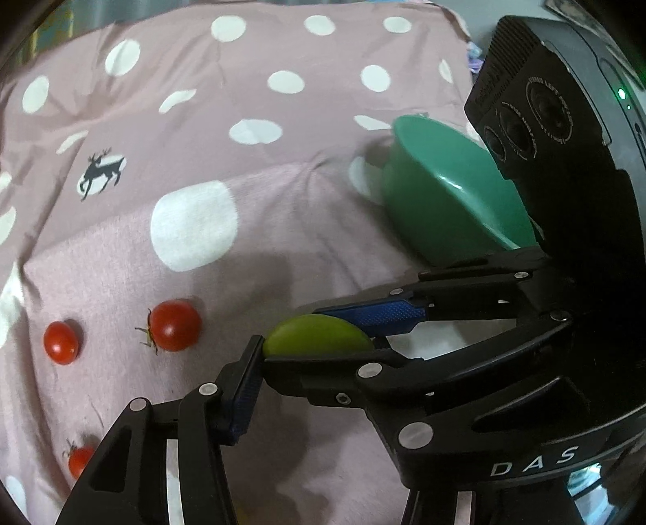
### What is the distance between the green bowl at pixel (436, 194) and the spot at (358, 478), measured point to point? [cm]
18.6 centimeters

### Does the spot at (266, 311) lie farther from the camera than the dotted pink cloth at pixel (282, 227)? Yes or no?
no

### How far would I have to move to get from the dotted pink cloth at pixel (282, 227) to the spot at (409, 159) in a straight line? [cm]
10.6 centimeters

